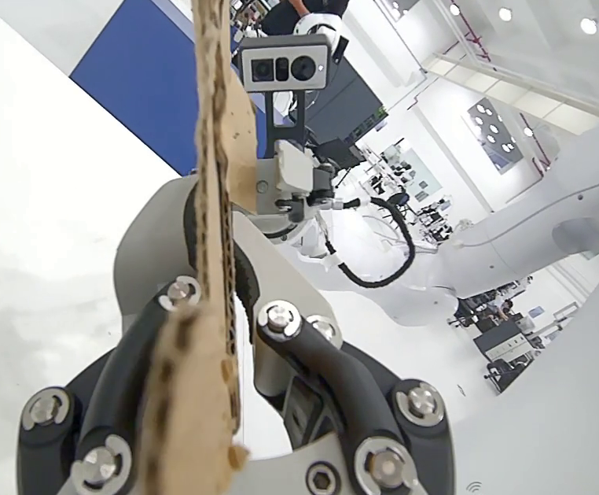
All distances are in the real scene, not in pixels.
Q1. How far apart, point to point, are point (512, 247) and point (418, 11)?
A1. The Euclidean distance from point (512, 247) to point (418, 11) measures 792.2 cm.

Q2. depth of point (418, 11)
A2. Point (418, 11) appears at a camera distance of 684.3 cm.

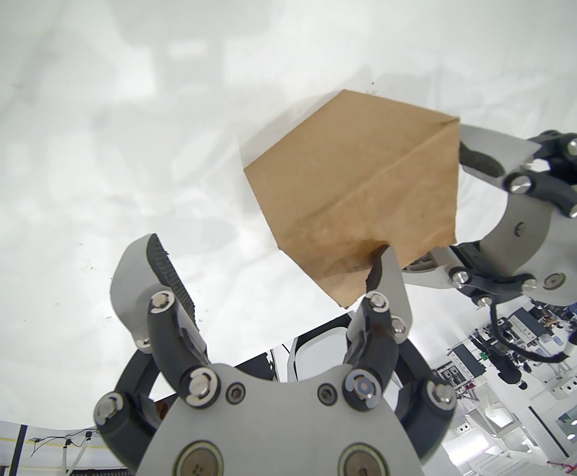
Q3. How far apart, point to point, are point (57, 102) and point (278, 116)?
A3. The Euclidean distance from point (57, 102) to point (278, 116) measures 11.2 cm.

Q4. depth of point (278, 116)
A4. Point (278, 116) appears at a camera distance of 12.8 cm.

